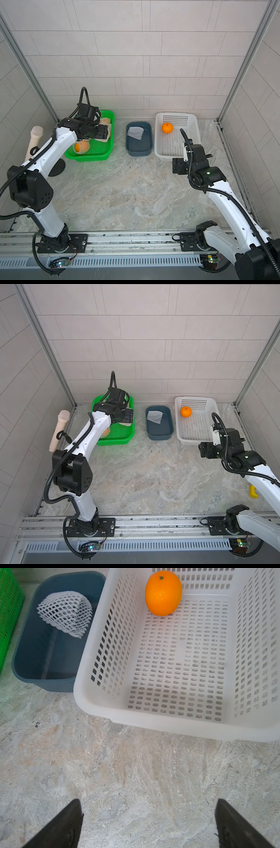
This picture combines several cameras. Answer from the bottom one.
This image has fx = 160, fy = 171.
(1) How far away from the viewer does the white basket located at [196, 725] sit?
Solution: 7.0 in
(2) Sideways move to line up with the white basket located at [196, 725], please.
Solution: right: 2.2 in
